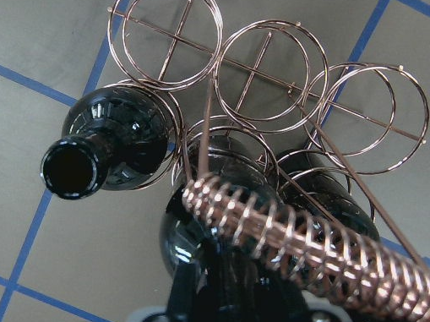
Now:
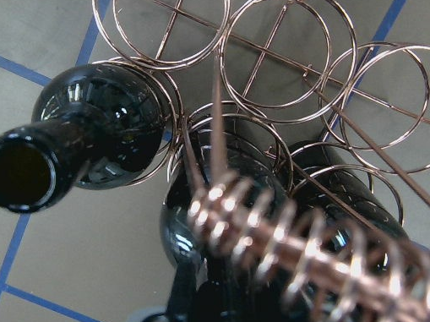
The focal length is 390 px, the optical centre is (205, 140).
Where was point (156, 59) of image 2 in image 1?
[160, 80]
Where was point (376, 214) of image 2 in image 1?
[349, 208]
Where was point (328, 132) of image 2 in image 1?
[311, 141]
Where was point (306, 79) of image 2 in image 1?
[290, 95]
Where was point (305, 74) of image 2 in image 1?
[289, 91]
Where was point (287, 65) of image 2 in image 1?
[274, 83]
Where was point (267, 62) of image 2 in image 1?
[256, 81]
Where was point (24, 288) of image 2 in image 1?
[34, 288]
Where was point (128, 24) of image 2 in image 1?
[135, 47]
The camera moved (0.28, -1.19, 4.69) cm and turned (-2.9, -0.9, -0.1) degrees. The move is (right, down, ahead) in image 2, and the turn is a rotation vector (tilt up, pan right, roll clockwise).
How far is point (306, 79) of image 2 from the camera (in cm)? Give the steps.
Match in image 1: (290, 95)
Lens distortion: small
Without the rotation = (290, 95) rotated by (2.9, 0.9, 0.1) degrees = (297, 75)
Parallax in x = 297 - 306 = -9 px, too small to triangulate
Depth by eye ≈ 36.0 cm
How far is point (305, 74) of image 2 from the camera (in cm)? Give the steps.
Match in image 1: (289, 91)
Lens distortion: small
Without the rotation = (289, 91) rotated by (2.9, 0.9, 0.1) degrees = (296, 71)
Parallax in x = 296 - 305 = -9 px, too small to triangulate
Depth by eye ≈ 35.6 cm
